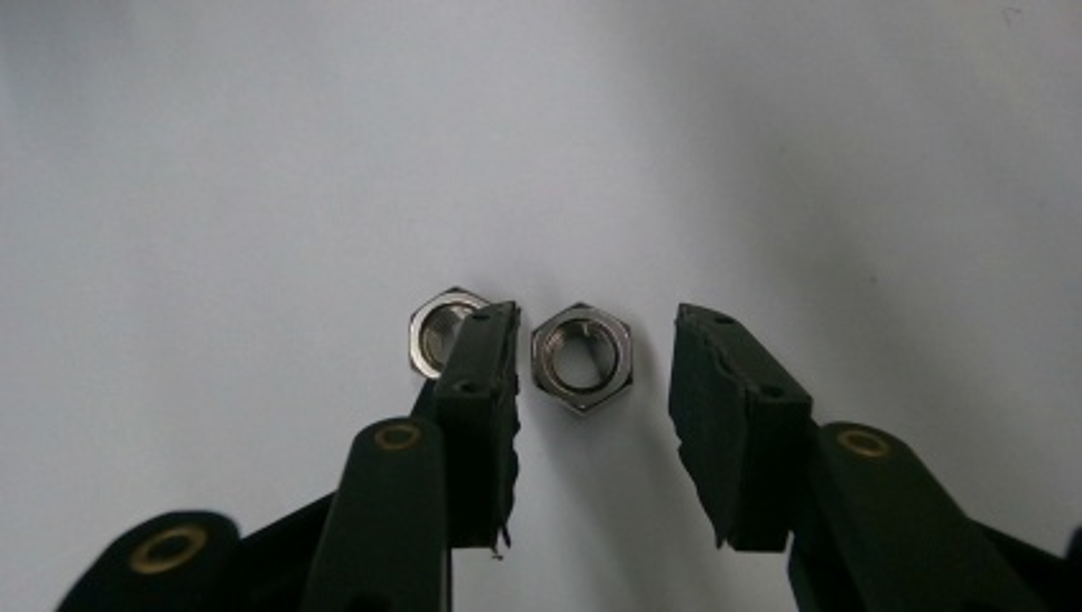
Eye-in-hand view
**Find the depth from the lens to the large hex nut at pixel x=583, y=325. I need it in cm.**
11.2 centimetres

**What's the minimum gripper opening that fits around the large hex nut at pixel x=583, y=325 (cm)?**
2.0 centimetres

